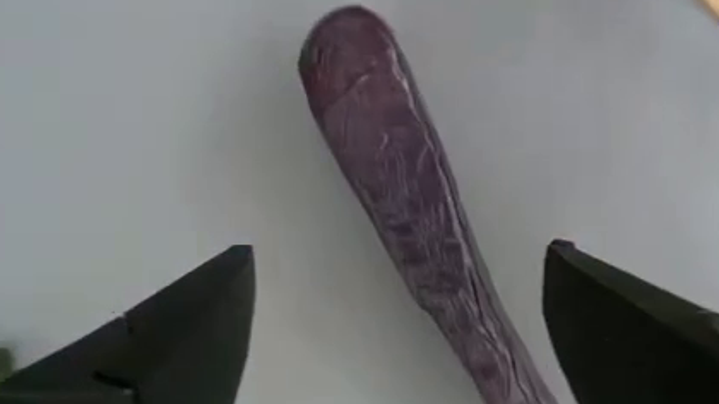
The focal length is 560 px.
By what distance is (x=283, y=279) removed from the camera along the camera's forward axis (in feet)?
0.632

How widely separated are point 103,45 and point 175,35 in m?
0.027

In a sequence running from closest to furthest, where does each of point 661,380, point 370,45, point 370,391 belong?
point 661,380
point 370,45
point 370,391

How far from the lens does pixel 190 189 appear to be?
19.6 cm

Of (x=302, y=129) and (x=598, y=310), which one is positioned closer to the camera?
(x=598, y=310)

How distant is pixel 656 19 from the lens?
0.662 feet

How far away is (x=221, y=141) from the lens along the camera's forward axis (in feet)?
0.648

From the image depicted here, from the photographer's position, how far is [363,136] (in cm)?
15.4

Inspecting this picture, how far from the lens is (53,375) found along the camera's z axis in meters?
0.061

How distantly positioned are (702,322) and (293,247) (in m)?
0.138

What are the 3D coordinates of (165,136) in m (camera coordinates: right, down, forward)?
(-0.069, -0.024, 0.198)

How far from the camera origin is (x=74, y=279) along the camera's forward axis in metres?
0.193

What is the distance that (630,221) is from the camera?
0.638 ft

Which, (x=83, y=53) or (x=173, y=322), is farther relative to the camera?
(x=83, y=53)

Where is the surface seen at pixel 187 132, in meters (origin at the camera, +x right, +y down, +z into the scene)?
(-0.062, -0.025, 0.198)

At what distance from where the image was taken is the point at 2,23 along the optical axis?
7.96 inches

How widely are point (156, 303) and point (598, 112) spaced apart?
0.172 meters

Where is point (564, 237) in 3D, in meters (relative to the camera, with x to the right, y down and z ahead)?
(0.071, 0.012, 0.194)

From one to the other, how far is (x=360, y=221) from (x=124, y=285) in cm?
8.5

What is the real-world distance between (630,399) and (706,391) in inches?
0.62

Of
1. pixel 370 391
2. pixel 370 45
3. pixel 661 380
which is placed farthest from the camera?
pixel 370 391

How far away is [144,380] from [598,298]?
0.212ft

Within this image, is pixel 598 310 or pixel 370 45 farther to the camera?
pixel 370 45
